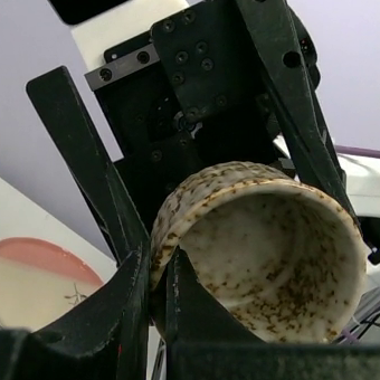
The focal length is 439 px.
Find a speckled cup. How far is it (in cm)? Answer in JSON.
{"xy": [269, 257], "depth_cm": 17.8}
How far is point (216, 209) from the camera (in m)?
0.168
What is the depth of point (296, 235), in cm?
17.2
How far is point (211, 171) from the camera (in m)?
0.155
